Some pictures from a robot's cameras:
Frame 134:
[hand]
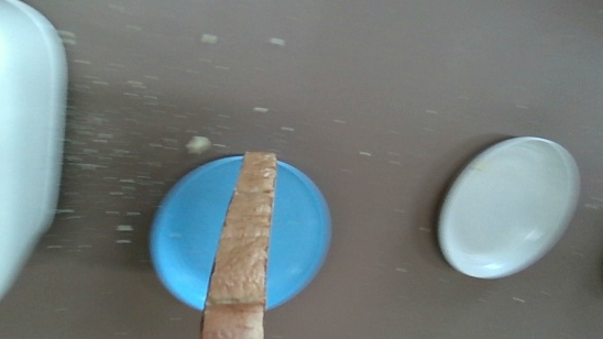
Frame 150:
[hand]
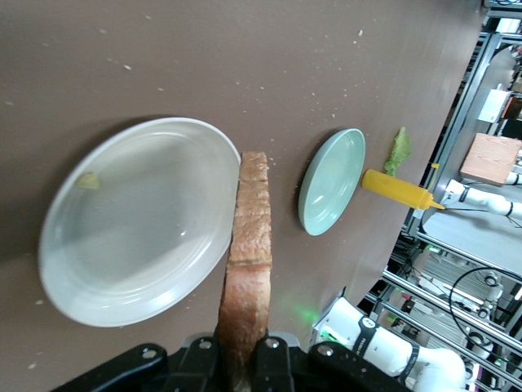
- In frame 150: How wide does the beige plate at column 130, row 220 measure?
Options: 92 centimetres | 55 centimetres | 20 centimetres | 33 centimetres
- 20 centimetres
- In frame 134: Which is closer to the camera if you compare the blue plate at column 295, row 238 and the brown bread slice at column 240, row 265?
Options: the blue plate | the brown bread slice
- the brown bread slice
